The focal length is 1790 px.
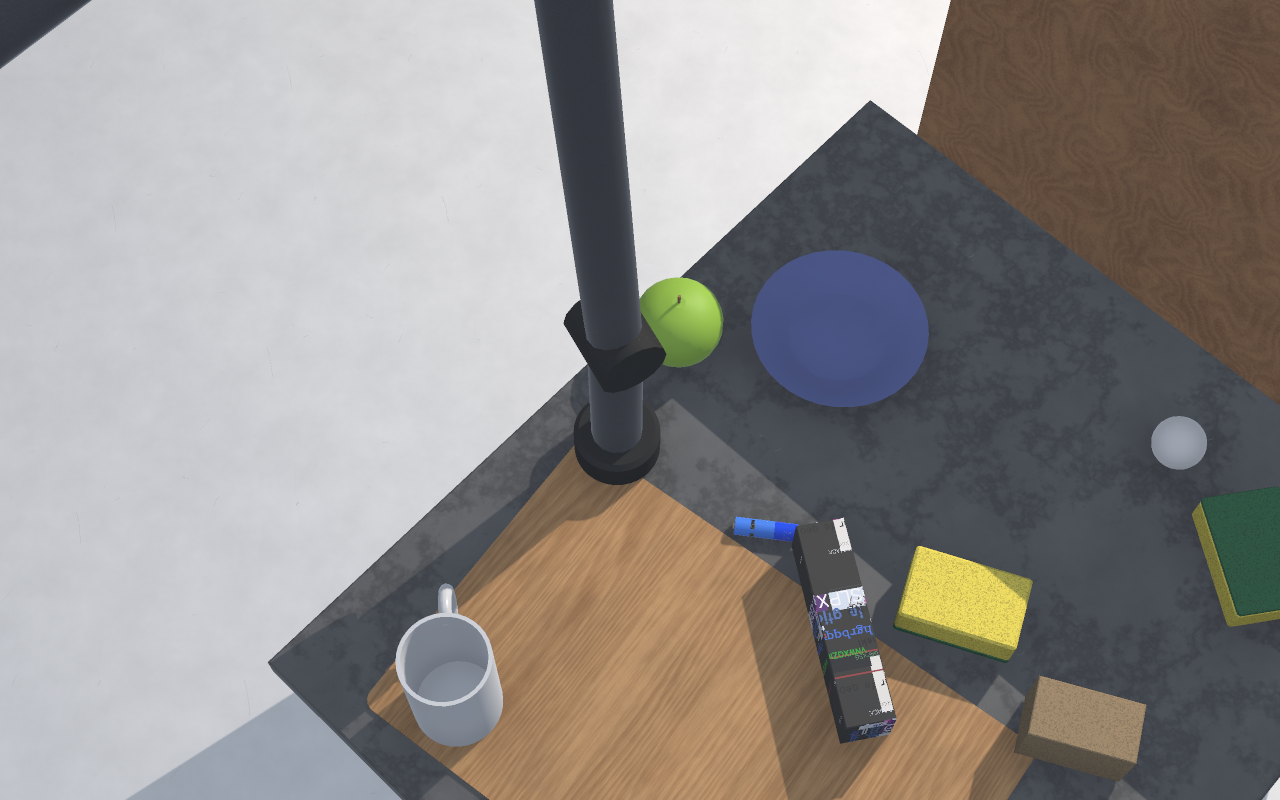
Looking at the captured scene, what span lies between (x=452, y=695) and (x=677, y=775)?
180 mm

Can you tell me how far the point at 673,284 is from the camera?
1.443 m

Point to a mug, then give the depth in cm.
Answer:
(450, 673), 136.3 cm

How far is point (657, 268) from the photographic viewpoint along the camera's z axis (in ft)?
7.359

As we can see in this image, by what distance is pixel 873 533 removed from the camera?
1.419 meters

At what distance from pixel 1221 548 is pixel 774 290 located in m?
0.411

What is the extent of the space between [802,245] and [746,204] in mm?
760

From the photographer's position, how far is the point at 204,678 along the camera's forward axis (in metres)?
2.014

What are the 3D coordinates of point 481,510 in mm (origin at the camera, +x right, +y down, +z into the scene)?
(-126, 88, 1427)

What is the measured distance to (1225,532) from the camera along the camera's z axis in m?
1.386

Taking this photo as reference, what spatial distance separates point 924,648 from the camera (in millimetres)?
1378

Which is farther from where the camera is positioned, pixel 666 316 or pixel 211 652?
pixel 211 652

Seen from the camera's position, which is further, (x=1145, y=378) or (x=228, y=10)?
(x=228, y=10)

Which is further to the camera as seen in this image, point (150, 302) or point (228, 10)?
point (228, 10)

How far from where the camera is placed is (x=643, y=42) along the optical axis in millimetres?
2393

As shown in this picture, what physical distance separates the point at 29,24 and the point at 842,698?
2.581 ft

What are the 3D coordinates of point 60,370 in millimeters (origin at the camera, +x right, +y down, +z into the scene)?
(-706, -36, 2181)

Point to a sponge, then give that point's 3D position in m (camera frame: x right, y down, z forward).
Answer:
(1243, 552), at (0.465, 0.118, 1.379)

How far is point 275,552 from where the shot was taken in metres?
2.079
